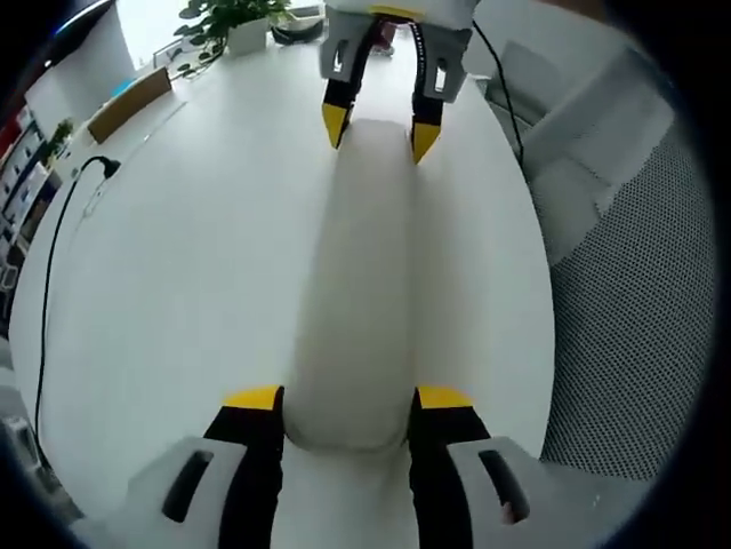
### At what distance from the camera does the spot at column 305, row 327 appear?
98 mm.

### How far is the spot at column 328, row 90 to the spot at column 266, row 98?
198 mm.

### From the camera, how far is the spot at column 331, row 118?
164 mm.

